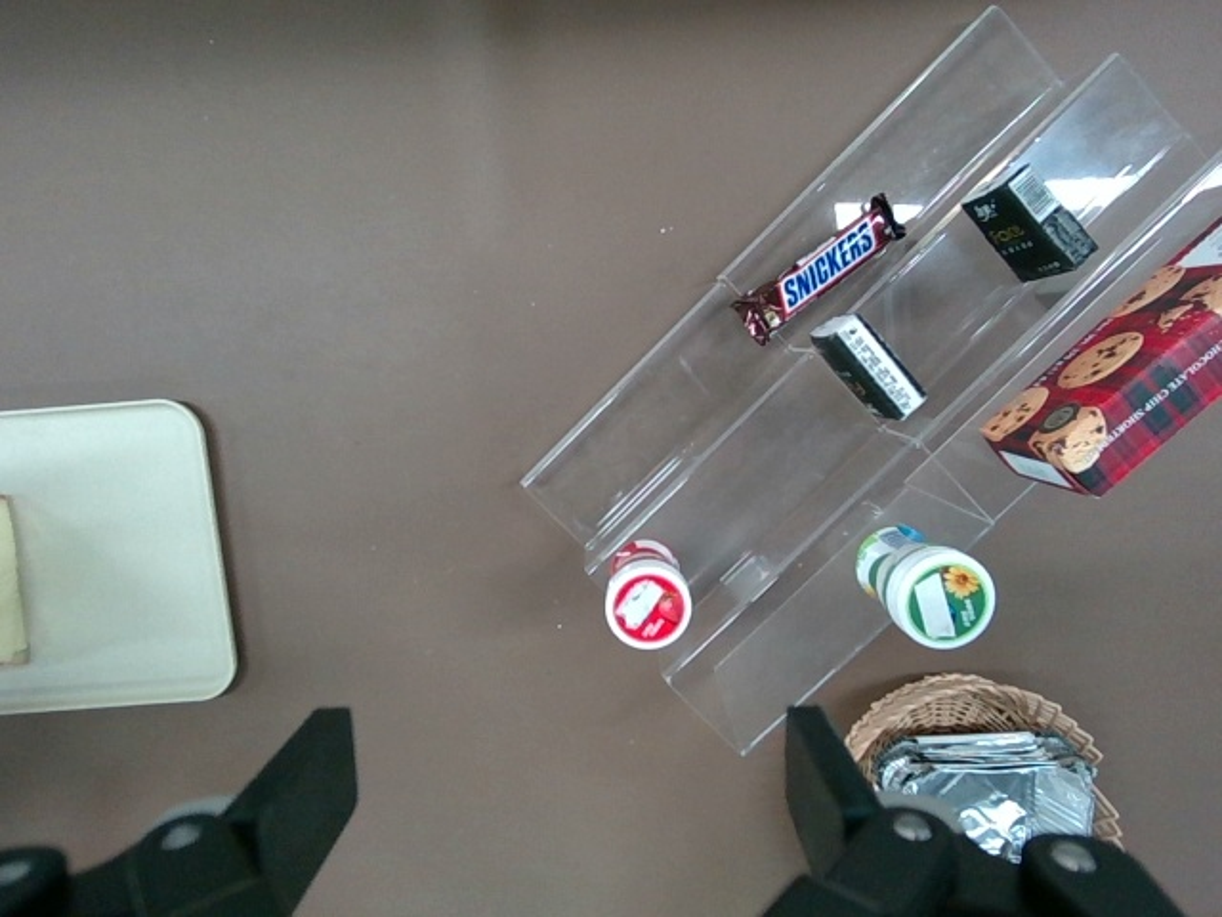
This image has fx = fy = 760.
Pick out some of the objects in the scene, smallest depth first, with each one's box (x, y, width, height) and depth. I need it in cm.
white green-lidded container: [857, 525, 138, 125], 37.9 cm
white red-lidded container: [605, 539, 88, 111], 43.1 cm
small black box: [962, 166, 136, 115], 45.0 cm
chocolate bar: [811, 315, 115, 105], 45.4 cm
chocolate bar: [733, 193, 172, 153], 52.8 cm
clear acrylic display rack: [521, 8, 682, 745], 62.2 cm
wicker basket: [846, 674, 277, 172], 62.4 cm

